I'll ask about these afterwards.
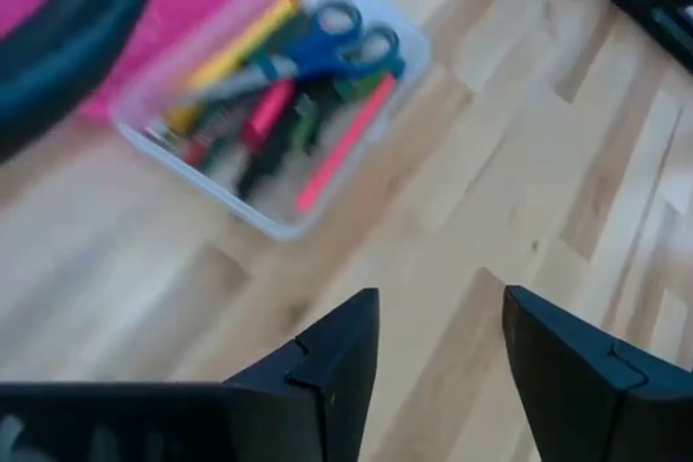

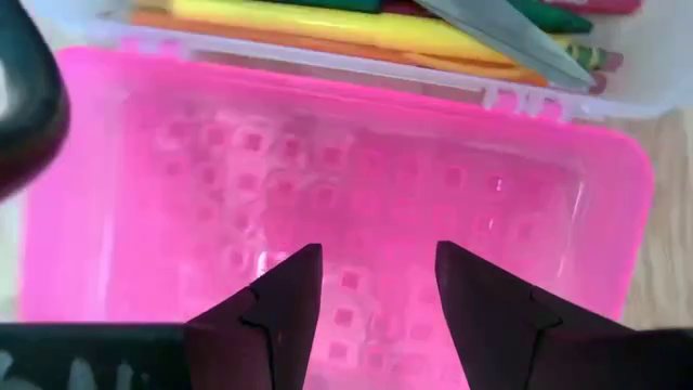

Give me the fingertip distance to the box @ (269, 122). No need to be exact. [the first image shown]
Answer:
23 centimetres
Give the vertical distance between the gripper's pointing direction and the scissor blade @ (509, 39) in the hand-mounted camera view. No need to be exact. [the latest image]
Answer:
7 centimetres up
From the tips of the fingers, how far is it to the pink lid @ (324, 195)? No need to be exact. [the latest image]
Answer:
5 centimetres
